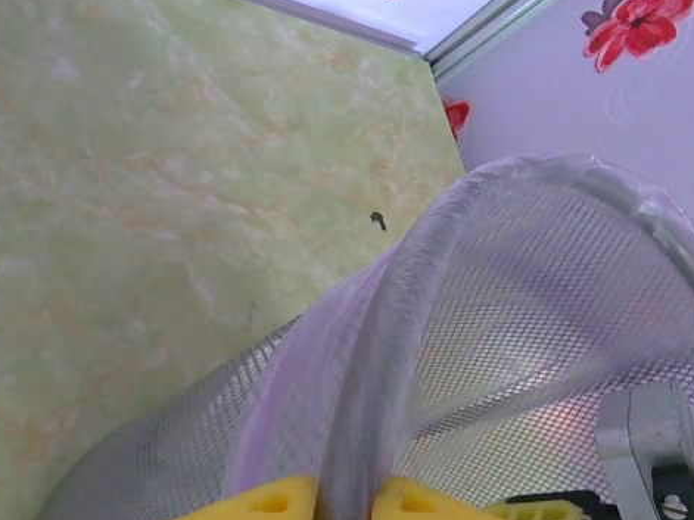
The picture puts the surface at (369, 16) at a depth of 671 mm.
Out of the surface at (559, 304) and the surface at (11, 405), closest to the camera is the surface at (559, 304).
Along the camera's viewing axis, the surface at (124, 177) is 395 mm out.
